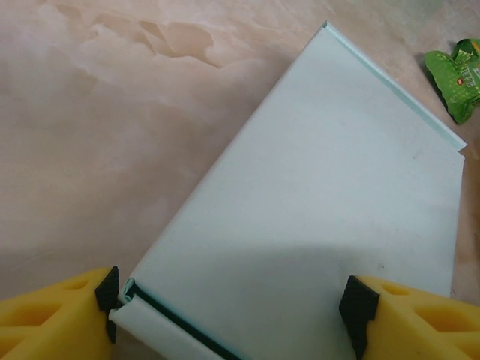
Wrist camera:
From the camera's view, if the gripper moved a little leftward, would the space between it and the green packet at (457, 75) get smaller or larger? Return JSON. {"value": "larger"}
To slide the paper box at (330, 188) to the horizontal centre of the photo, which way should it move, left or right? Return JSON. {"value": "left"}
